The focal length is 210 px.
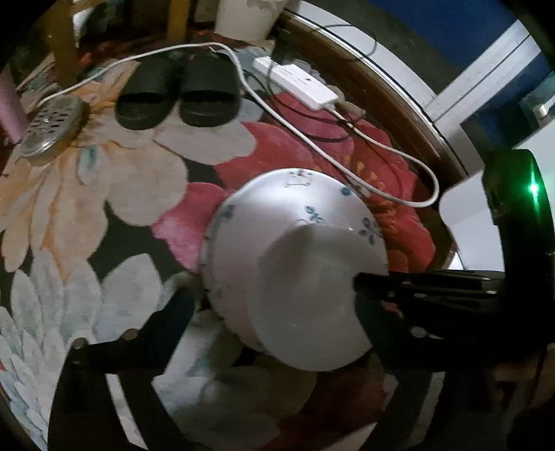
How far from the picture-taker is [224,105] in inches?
10.66

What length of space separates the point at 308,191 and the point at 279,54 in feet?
1.119

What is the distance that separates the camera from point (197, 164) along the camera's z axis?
0.819ft

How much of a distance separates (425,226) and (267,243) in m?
0.355

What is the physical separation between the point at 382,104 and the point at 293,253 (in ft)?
1.573

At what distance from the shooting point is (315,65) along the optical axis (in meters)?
0.458

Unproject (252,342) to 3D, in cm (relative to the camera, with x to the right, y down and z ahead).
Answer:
(-2.1, 9.4, 16.4)

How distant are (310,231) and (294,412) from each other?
8.21 inches

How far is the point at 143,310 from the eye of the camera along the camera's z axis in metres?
0.177

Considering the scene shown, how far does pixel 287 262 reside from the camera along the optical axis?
156 millimetres

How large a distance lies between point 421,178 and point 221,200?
470 millimetres

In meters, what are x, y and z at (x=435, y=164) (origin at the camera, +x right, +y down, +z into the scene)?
(0.378, -0.158, 0.388)

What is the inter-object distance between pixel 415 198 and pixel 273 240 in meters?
0.359

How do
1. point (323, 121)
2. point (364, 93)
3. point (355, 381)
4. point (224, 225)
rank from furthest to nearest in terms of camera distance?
point (364, 93)
point (323, 121)
point (355, 381)
point (224, 225)

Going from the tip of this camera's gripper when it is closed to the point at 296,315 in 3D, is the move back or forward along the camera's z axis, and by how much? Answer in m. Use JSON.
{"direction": "forward", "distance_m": 0.022}

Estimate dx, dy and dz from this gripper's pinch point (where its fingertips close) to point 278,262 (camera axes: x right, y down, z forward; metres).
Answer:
(0.002, -0.013, 0.022)

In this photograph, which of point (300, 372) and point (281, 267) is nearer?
point (281, 267)

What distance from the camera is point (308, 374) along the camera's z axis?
0.200 meters

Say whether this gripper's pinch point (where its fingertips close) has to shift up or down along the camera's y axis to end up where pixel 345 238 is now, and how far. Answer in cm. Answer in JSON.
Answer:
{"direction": "up", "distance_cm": 2.9}

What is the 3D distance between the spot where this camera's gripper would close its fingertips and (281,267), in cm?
2.5

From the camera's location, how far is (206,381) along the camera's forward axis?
173 mm

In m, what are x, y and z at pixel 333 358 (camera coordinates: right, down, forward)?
(0.044, 0.098, 0.139)

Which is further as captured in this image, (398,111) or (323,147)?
(398,111)

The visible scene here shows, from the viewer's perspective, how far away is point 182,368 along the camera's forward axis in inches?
6.69

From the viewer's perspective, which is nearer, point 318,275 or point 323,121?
point 318,275

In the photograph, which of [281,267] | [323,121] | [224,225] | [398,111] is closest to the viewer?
[281,267]

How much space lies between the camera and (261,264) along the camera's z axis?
0.476ft
